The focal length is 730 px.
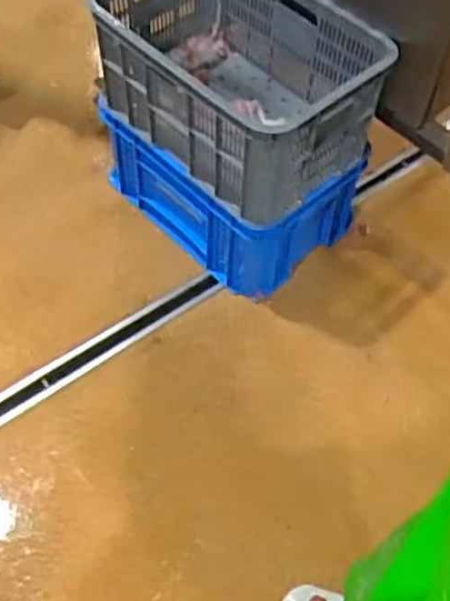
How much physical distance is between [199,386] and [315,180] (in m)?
0.459

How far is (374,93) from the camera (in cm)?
130.2

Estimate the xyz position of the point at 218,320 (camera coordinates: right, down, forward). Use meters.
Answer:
(-0.013, 0.040, 1.503)

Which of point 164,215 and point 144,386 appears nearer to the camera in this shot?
point 144,386

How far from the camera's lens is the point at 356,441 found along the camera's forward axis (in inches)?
55.52

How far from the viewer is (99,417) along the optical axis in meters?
1.409

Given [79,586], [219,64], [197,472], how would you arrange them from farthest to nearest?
[219,64], [197,472], [79,586]

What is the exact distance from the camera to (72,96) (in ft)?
6.399

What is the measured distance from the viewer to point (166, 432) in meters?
1.399

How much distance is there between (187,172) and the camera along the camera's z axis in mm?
1408

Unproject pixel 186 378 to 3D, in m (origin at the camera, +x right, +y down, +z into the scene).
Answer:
(-0.074, 0.152, 1.447)

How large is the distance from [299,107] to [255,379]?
1.891 feet

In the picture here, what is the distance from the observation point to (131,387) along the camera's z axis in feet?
4.712

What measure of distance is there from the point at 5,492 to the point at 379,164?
1126 mm

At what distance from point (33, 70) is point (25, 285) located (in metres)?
0.653

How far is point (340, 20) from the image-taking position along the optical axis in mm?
1345

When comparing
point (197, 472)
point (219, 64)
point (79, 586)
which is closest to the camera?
point (79, 586)

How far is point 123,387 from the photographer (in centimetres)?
143.8

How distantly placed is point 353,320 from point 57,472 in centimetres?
66.1

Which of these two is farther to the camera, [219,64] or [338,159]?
[219,64]

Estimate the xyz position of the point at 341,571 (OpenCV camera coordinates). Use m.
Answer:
(0.201, 0.465, 1.288)

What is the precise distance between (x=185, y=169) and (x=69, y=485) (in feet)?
2.041
